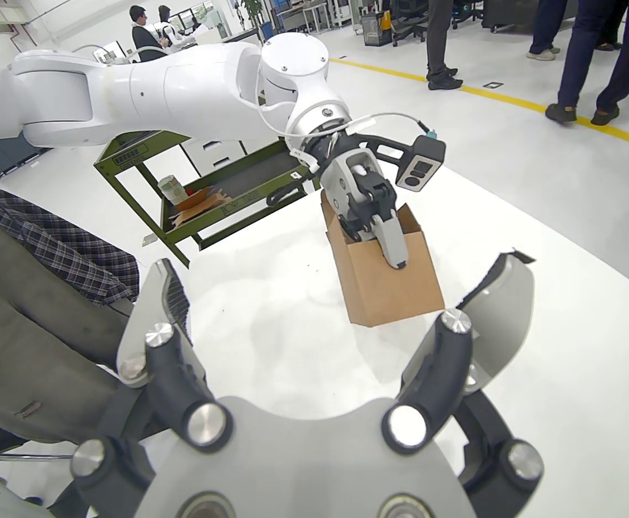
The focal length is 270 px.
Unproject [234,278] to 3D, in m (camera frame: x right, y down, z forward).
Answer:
(-0.161, 0.036, 0.537)

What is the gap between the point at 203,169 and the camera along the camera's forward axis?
5.190 feet

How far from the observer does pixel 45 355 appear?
1.660 ft

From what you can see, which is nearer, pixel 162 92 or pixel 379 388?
pixel 162 92

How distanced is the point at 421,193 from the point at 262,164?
84.1 cm

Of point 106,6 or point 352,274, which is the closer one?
point 352,274

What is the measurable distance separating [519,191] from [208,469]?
1493 mm

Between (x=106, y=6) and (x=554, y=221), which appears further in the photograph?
(x=106, y=6)

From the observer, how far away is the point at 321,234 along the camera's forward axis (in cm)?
53.6

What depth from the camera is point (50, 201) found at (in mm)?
2702

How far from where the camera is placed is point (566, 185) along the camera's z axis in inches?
42.34

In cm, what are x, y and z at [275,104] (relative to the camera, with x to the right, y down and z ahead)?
(-4.7, -18.2, 29.5)

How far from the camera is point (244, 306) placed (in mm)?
487

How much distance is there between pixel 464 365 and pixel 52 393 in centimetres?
75.0

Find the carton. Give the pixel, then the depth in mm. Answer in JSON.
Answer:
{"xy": [390, 293], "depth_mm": 256}

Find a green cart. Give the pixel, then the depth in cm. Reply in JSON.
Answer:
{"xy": [195, 204], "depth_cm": 101.7}

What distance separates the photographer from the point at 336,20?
12.936 feet

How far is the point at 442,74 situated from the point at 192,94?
237.5 centimetres

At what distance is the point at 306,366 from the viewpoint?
0.389 metres
